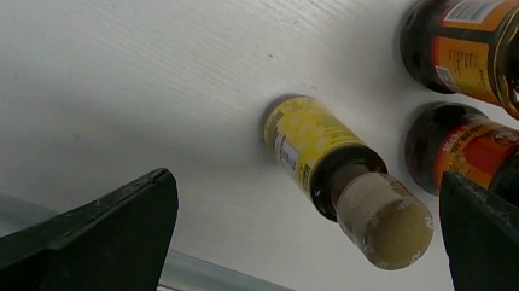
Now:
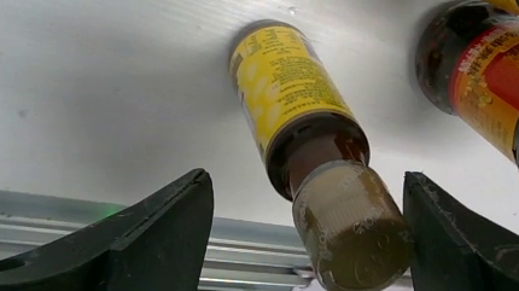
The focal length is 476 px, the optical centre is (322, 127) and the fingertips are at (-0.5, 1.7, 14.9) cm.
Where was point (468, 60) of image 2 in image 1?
[451, 142]
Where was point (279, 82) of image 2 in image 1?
[323, 126]
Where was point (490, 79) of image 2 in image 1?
[468, 155]
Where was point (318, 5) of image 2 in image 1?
[334, 88]
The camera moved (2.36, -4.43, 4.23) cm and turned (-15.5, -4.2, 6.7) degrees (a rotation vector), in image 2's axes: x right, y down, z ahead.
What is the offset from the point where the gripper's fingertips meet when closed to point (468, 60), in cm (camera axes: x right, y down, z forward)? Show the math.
Same point in image 1: (451, 142)
Lens distortion: small
With the camera's turn undone = (451, 142) rotated by (15.5, 4.2, -6.7) degrees = (488, -8)
Shift in y = -8 - 60 = -68 px
Pixels from centre = -8 - 127 = -135 px
Depth = (focal length * move down - pixels from centre * move ahead) / shift = (476 * (-4.43) - (-135) * 4.23) / (-68) = (-2108.68 - (-571.05)) / (-68) = -1537.63 / (-68) = 22.6 cm
Right of the camera = (x - centre x) * depth / focal length = (468 - 322) * 22.6 / 476 = 6.9 cm
Down from the camera = (y - centre y) * depth / focal length = (60 - 127) * 22.6 / 476 = -3.2 cm
From the fingertips = (right, down, depth) - fingertips = (6.9, -3.2, 22.6) - (-0.5, 1.7, 14.9) = (7.4, -4.9, 7.7) cm
Would closing now pinch that exact spot? no
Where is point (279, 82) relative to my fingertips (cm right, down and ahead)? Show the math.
Same point in image 1: (323, 126)
Lens distortion: small
With the camera's turn undone = (323, 126) rotated by (15.5, 4.2, -6.7) degrees = (351, -8)
Shift in y = -8 - 82 = -90 px
Pixels from centre = -8 - 127 = -135 px
Depth = (focal length * move down - pixels from centre * move ahead) / shift = (476 * (-4.43) - (-135) * 4.23) / (-90) = (-2108.68 - (-571.05)) / (-90) = -1537.63 / (-90) = 17.1 cm
Right of the camera = (x - centre x) * depth / focal length = (279 - 322) * 17.1 / 476 = -1.5 cm
Down from the camera = (y - centre y) * depth / focal length = (82 - 127) * 17.1 / 476 = -1.6 cm
From the fingertips = (right, down, depth) - fingertips = (-1.5, -1.6, 17.1) - (-0.5, 1.7, 14.9) = (-1.0, -3.3, 2.2) cm
Would closing now pinch that exact spot? no
